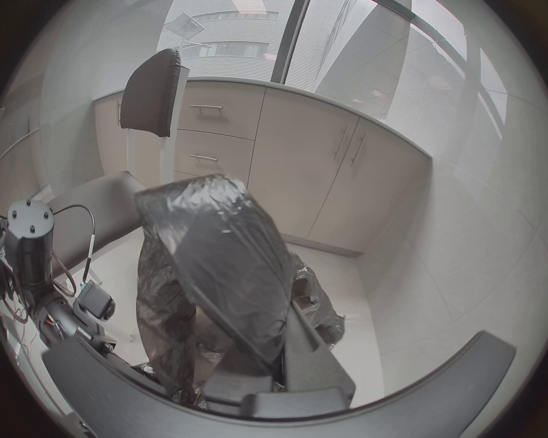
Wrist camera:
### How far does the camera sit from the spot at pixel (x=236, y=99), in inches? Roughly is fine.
Somewhere near 19 inches.

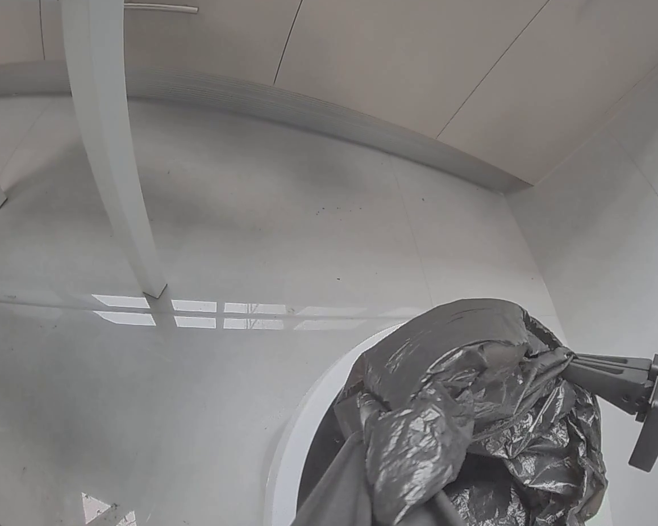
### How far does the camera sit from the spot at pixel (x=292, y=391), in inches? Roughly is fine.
Somewhere near 14 inches.

